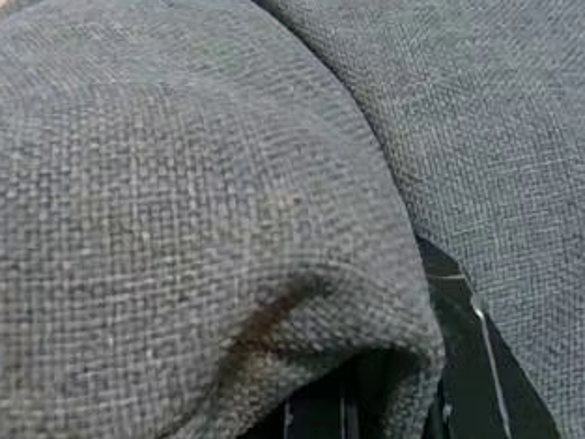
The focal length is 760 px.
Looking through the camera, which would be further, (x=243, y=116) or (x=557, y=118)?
(x=557, y=118)

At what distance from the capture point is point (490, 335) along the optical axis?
3.16 inches

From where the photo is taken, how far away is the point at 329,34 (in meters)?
0.11

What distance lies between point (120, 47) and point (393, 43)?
4.3 cm

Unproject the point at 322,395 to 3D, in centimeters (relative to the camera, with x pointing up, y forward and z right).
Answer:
(-1.6, 7.2, 0.3)

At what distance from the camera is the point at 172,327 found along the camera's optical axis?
0.201ft

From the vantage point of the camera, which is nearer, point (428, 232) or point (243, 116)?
point (243, 116)

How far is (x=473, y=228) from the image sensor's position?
0.10 m

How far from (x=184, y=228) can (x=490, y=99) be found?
59mm

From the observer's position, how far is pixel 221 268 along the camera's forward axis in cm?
6.2

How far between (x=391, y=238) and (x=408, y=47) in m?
0.04

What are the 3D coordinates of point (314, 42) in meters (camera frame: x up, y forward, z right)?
(0.026, 0.110, 0.003)

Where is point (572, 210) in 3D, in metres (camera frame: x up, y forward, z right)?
(0.001, 0.098, 0.036)

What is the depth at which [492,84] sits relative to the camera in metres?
0.11

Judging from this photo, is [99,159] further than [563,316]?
No

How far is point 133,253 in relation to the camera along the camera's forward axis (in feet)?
0.20

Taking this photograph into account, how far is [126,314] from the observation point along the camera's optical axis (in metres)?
0.06

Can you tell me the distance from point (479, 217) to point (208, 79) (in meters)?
0.04

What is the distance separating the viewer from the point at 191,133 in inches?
2.67

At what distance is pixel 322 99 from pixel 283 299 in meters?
0.04
